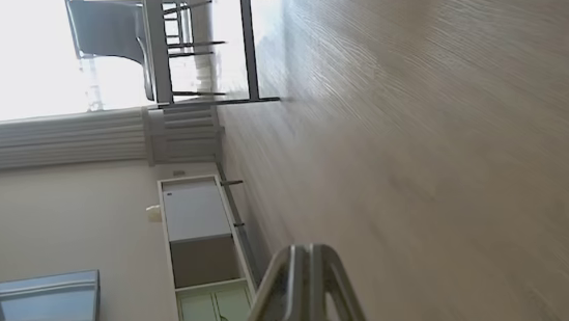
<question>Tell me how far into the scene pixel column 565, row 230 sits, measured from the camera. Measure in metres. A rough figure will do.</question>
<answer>~0.62 metres</answer>
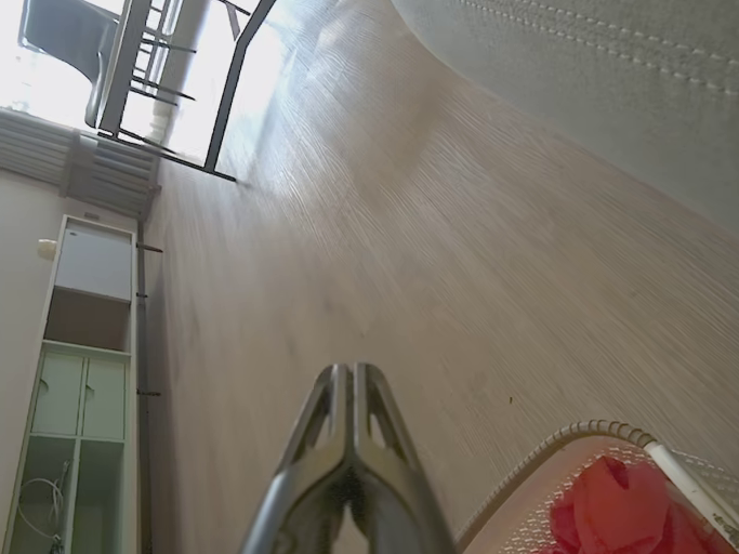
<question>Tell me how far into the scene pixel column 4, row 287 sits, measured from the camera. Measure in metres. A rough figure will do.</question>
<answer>~2.55 metres</answer>
